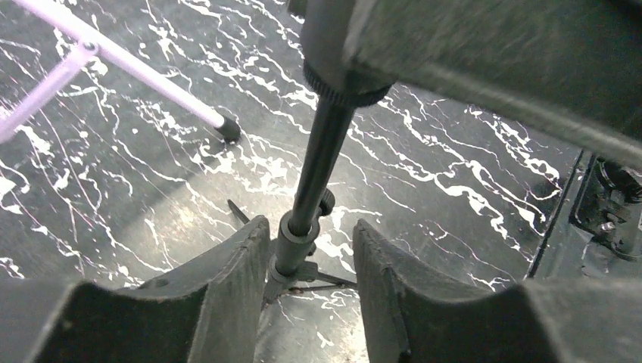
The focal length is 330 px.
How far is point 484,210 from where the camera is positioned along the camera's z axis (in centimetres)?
36.4

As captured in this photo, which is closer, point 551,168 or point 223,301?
point 223,301

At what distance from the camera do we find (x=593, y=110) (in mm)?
64

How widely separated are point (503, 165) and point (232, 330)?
0.405 metres

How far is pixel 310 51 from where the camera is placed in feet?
0.207

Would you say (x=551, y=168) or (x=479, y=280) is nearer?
(x=479, y=280)

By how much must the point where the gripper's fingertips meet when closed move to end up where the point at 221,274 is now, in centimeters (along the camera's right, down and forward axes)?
(-2.1, 0.5, -6.8)

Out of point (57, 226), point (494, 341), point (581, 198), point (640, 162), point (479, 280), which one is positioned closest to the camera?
point (494, 341)

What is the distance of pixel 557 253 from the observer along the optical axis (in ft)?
1.163

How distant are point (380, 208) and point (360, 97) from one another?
29.0cm

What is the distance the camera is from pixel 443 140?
400mm

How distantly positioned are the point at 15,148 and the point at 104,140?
0.078 m

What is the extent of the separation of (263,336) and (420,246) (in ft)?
0.573

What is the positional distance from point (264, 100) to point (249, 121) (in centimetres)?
3.6

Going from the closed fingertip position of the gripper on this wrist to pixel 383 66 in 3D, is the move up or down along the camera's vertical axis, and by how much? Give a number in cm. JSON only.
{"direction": "up", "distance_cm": 3.5}

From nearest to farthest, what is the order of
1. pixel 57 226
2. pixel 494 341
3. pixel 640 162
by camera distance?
pixel 494 341, pixel 640 162, pixel 57 226

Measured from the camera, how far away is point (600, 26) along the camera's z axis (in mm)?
53

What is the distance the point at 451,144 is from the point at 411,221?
12.1 centimetres

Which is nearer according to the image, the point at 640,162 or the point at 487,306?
the point at 487,306

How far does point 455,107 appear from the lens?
16.82 inches

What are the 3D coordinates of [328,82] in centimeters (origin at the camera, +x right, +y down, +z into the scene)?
(0.3, -2.0, 6.3)

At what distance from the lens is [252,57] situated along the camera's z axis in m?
0.413

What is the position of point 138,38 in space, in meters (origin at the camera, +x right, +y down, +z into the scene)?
(-0.218, -0.181, 0.399)

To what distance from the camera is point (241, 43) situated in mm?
421

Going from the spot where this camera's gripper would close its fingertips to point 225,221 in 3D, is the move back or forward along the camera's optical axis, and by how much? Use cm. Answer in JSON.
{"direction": "forward", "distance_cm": 16.5}

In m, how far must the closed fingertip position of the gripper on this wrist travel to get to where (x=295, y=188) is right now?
0.193

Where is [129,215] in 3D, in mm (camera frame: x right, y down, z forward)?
(-174, 29, 303)
